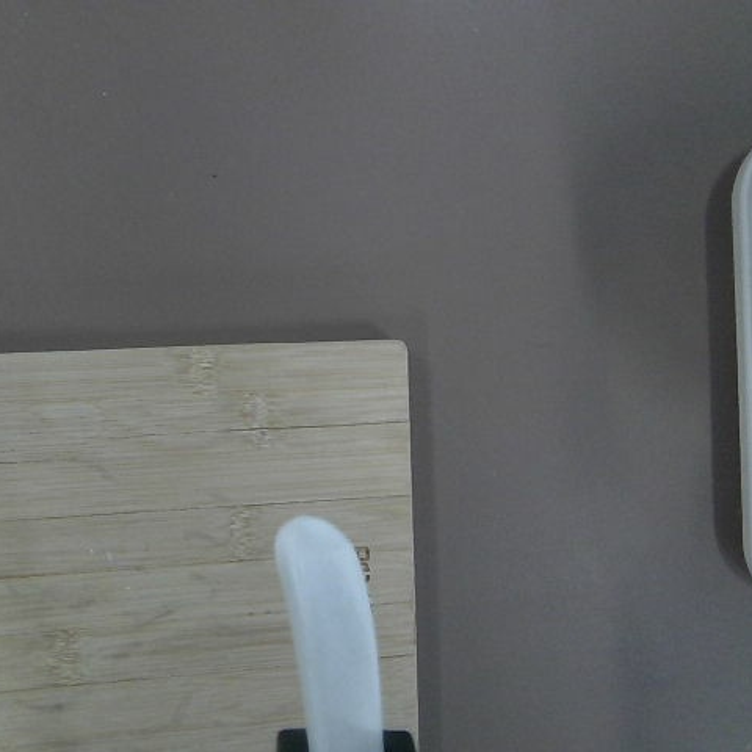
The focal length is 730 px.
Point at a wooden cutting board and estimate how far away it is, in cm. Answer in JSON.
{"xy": [33, 533], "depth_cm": 28.2}
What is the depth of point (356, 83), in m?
0.303
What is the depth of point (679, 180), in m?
0.323
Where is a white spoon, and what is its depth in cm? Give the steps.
Location: (315, 556)
Edge pixels: (295, 642), (374, 628)
Apparent span = sqrt((374 - 295)^2 + (642 - 628)^2) = 80 px
Physical span ≈ 1.7 cm
Depth = focal length * physical span / apparent span = 730 * 1.7 / 80 = 15.5 cm
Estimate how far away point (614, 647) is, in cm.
33.0
